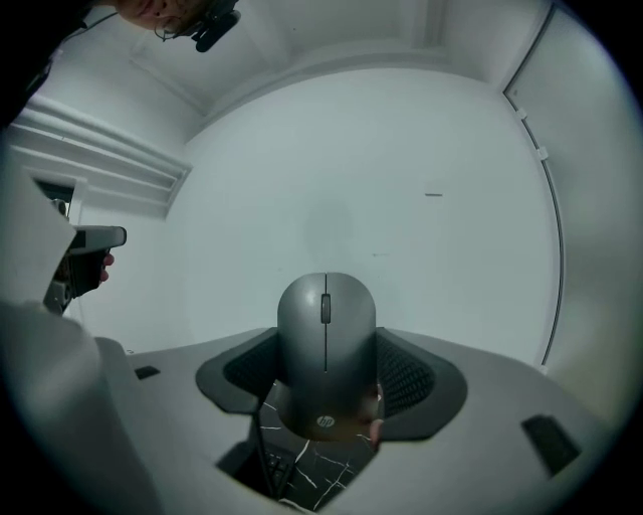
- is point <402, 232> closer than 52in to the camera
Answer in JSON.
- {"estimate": true}
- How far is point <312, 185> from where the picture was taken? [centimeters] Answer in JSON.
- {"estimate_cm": 72.4}
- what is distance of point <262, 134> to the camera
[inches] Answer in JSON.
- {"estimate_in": 32.0}
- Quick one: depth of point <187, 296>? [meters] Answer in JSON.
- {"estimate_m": 1.030}
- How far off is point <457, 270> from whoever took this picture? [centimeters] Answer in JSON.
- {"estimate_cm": 53.0}
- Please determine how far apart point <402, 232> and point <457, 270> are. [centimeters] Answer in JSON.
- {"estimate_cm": 29.9}
